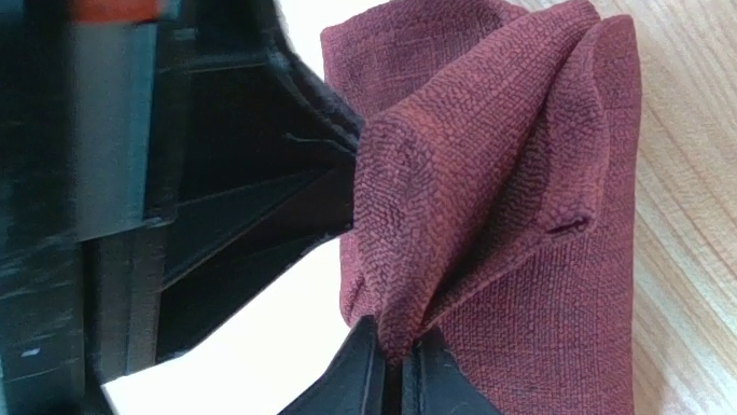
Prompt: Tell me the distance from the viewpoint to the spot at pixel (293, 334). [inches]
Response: 9.2 in

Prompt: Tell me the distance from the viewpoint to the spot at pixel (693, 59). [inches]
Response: 6.1 in

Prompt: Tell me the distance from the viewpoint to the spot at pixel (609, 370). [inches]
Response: 6.0 in

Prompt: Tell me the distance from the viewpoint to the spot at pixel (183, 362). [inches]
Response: 10.6 in

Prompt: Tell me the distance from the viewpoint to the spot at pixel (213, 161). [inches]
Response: 4.7 in

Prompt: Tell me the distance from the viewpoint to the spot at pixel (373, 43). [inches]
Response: 6.7 in

